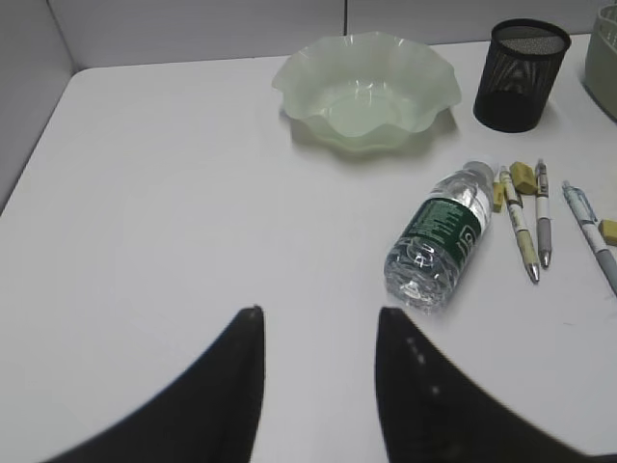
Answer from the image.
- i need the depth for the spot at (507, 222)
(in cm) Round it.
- Close to 46 cm.
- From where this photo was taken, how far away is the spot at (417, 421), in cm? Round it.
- Maybe 8 cm.
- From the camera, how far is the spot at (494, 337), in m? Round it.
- Looks like 0.38 m.
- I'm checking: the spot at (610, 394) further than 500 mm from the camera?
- nope
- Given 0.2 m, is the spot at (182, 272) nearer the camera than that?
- nope
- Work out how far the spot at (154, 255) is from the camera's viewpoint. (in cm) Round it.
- I'd estimate 45 cm.
